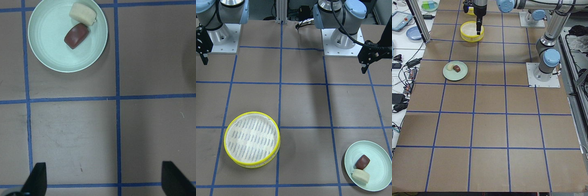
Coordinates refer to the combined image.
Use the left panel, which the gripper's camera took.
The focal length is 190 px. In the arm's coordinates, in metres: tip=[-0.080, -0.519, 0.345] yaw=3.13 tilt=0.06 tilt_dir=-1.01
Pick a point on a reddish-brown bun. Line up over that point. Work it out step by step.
Reddish-brown bun: at (76, 36)
Where the gripper would land: (97, 113)
Offset right in the picture ≈ -0.047 m
Offset up in the picture ≈ 0.192 m
Picture right, in the arm's axes = (cos(yaw), sin(yaw)) = (cos(3.13), sin(3.13)) = (-1.000, 0.012)
Picture up, in the arm's axes = (-sin(yaw), cos(yaw)) = (-0.012, -1.000)
Move = offset right · picture right + offset up · picture up = -0.047 · (-1.000, 0.012) + 0.192 · (-0.012, -1.000) = (0.045, -0.193) m
Target = tip + move = (-0.080, -0.519) + (0.045, -0.193) = (-0.035, -0.712) m
Length of the move = √(0.045² + (-0.193)²) = 0.198 m
Lined up before the move (within 0.02 m)? 0.198 ≥ 0.02, so no
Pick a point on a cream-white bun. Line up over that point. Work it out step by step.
Cream-white bun: at (83, 13)
Where the gripper would land: (97, 113)
Offset right in the picture ≈ -0.032 m
Offset up in the picture ≈ 0.251 m
Picture right, in the arm's axes = (cos(yaw), sin(yaw)) = (cos(3.13), sin(3.13)) = (-1.000, 0.012)
Picture up, in the arm's axes = (-sin(yaw), cos(yaw)) = (-0.012, -1.000)
Move = offset right · picture right + offset up · picture up = -0.032 · (-1.000, 0.012) + 0.251 · (-0.012, -1.000) = (0.029, -0.251) m
Target = tip + move = (-0.080, -0.519) + (0.029, -0.251) = (-0.051, -0.770) m
Length of the move = √(0.029² + (-0.251)²) = 0.253 m
Lined up before the move (within 0.02 m)? 0.253 ≥ 0.02, so no
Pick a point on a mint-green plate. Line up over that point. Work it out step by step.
Mint-green plate: at (50, 45)
Where the gripper would land: (97, 113)
Offset right in the picture ≈ -0.120 m
Offset up in the picture ≈ 0.180 m
Picture right, in the arm's axes = (cos(yaw), sin(yaw)) = (cos(3.13), sin(3.13)) = (-1.000, 0.012)
Picture up, in the arm's axes = (-sin(yaw), cos(yaw)) = (-0.012, -1.000)
Move = offset right · picture right + offset up · picture up = -0.120 · (-1.000, 0.012) + 0.180 · (-0.012, -1.000) = (0.118, -0.181) m
Target = tip + move = (-0.080, -0.519) + (0.118, -0.181) = (0.038, -0.700) m
Length of the move = √(0.118² + (-0.181)²) = 0.216 m
Lined up before the move (within 0.02 m)? 0.216 ≥ 0.02, so no
